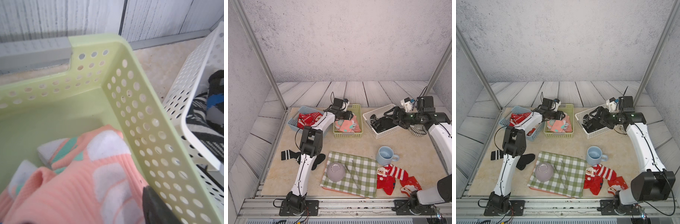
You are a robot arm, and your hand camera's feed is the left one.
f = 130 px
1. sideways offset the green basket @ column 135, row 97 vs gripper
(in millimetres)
right 36 millimetres
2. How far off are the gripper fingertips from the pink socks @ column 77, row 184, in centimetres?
2.2 centimetres
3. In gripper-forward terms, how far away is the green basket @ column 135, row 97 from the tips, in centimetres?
8.3 centimetres
